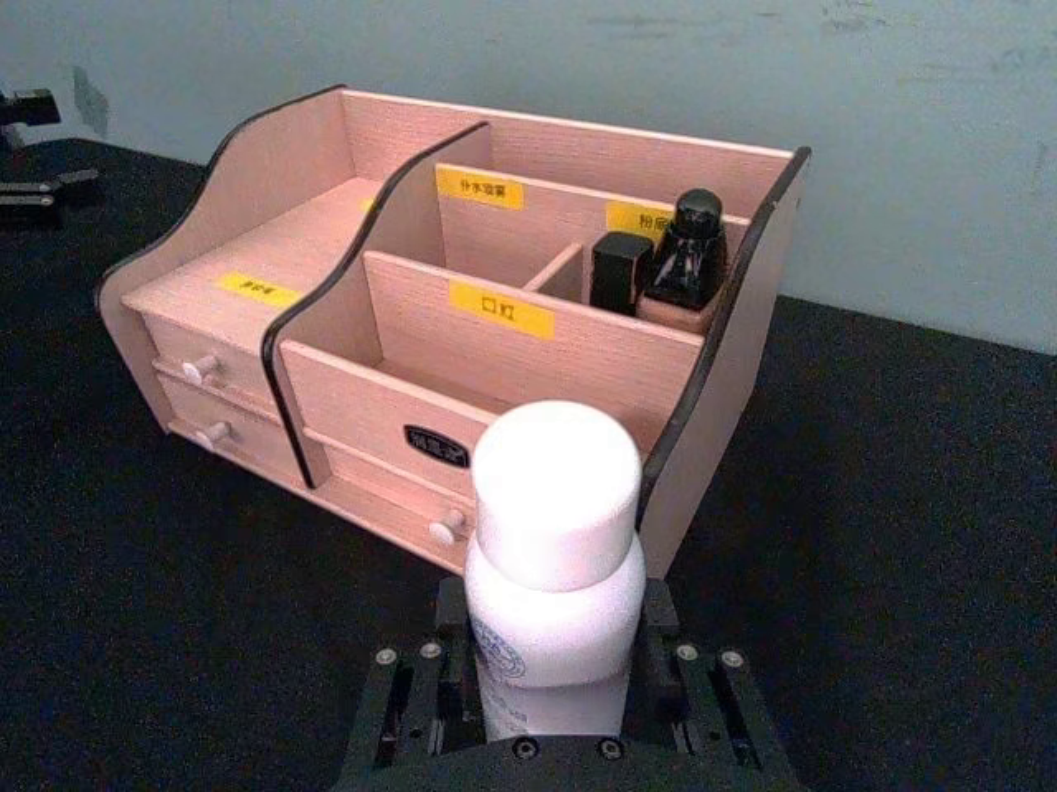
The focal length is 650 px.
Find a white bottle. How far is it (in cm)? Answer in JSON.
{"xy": [555, 568], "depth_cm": 12.5}
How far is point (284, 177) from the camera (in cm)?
37.7
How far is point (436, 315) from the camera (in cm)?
29.1
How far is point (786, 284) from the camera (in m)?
0.456
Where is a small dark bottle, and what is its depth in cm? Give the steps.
Location: (684, 276)
Opposite edges: (670, 302), (719, 201)
Apparent span = √((719 − 670)² + (302 − 201)²) = 112 px
Physical span ≈ 4.0 cm
Depth = focal length × physical span ÷ apparent span = 650 × 4.0 ÷ 112 = 23.2 cm
